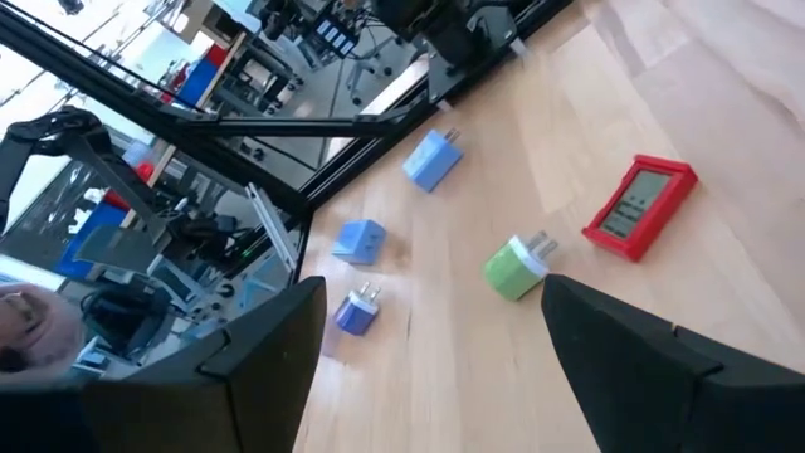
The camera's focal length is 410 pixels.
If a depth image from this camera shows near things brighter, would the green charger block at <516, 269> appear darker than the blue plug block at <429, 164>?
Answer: no
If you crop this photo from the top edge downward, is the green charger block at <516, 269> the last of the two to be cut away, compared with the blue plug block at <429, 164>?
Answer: yes
